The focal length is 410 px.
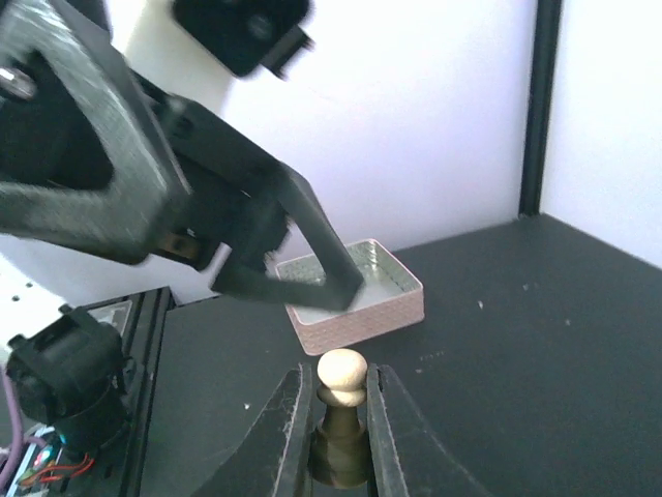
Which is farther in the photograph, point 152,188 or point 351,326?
point 351,326

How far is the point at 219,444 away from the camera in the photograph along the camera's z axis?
1.364 feet

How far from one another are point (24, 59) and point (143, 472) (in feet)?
1.36

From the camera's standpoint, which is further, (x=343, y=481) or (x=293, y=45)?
(x=293, y=45)

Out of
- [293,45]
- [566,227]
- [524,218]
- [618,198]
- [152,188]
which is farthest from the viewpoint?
[524,218]

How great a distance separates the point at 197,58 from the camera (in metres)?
0.16

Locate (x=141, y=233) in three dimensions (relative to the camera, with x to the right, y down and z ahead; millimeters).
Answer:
(-37, -3, 80)

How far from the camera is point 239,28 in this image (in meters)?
0.15

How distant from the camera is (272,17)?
15.4cm

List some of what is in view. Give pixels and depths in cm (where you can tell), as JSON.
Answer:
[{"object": "cream pawn", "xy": [341, 375], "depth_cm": 8.7}, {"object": "pink tin", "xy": [357, 300]}]

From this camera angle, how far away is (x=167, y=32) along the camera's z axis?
0.503 feet

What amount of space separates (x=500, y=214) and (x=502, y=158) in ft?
0.40

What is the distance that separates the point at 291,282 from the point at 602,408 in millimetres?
395

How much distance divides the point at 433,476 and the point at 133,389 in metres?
0.52

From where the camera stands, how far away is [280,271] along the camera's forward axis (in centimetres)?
64.4

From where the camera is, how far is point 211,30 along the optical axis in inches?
5.94

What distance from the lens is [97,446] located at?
408mm

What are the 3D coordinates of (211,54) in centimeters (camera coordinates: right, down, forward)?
(-4.5, -7.7, 15.8)
